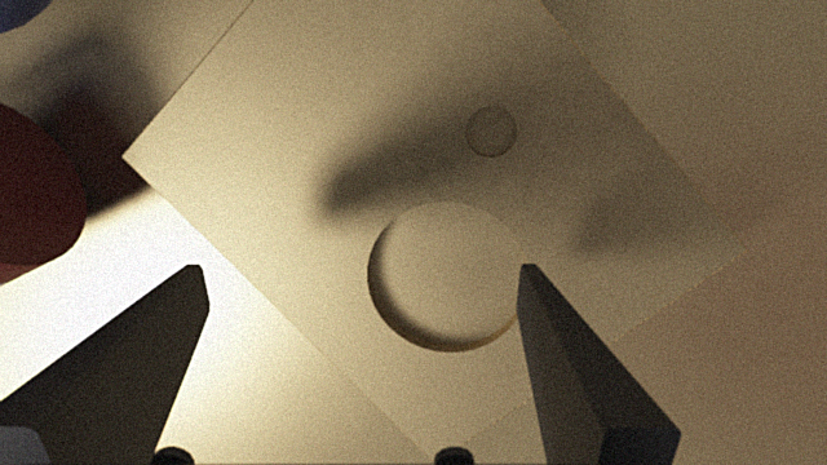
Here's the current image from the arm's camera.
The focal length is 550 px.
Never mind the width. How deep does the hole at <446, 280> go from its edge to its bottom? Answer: 0.5 centimetres
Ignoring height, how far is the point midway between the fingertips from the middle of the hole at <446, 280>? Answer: 1.9 centimetres
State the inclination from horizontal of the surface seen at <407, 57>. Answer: 0 deg
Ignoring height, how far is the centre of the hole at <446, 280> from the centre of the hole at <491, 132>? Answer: 4.2 centimetres
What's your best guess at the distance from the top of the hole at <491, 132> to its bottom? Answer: 0.4 centimetres
